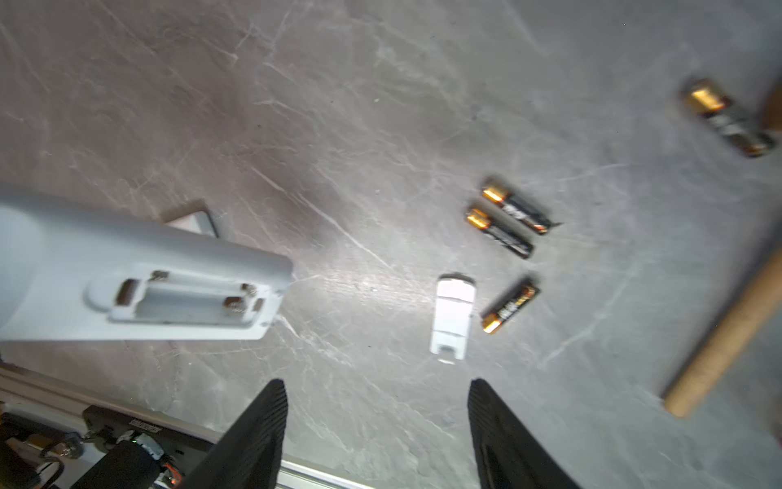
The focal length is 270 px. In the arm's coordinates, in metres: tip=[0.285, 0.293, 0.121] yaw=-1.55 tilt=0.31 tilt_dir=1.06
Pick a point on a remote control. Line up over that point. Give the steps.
Remote control: at (140, 275)
Spot straight below the gripper: (419, 265)
Gap right in the picture ≈ -0.097 m
Gap up in the picture ≈ 0.030 m, after correcting for the viewing angle (in raw pixels, the point is below the landing spot)
Picture right, in the arm's axes = (cos(yaw), sin(yaw)) = (cos(-1.55), sin(-1.55)) = (0.021, -1.000)
Picture up, in the arm's axes = (-sin(yaw), cos(yaw)) = (1.000, 0.021)
Move = gap right * picture right + gap up * picture up = -0.097 * (0.021, -1.000) + 0.030 * (1.000, 0.021) = (0.028, 0.098) m
Target = tip + move = (0.285, 0.293) + (0.028, 0.098) = (0.313, 0.391) m
Length of the move = sqrt(0.028^2 + 0.098^2) = 0.102 m
Lined up before moving (within 0.02 m)? 0.102 >= 0.02, so no
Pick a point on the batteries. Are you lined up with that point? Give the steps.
Batteries: at (510, 309)
Spot straight below the gripper: (419, 265)
Gap right in the picture ≈ 0.060 m
Gap up in the picture ≈ -0.019 m
Picture right, in the arm's axes = (cos(yaw), sin(yaw)) = (cos(-1.55), sin(-1.55)) = (0.021, -1.000)
Picture up, in the arm's axes = (-sin(yaw), cos(yaw)) = (1.000, 0.021)
Move = gap right * picture right + gap up * picture up = 0.060 * (0.021, -1.000) + (-0.019) * (1.000, 0.021) = (-0.018, -0.060) m
Target = tip + move = (0.285, 0.293) + (-0.018, -0.060) = (0.267, 0.233) m
Length of the move = sqrt((-0.018)^2 + (-0.060)^2) = 0.063 m
Lined up (within 0.02 m)? 0.063 >= 0.02, so no
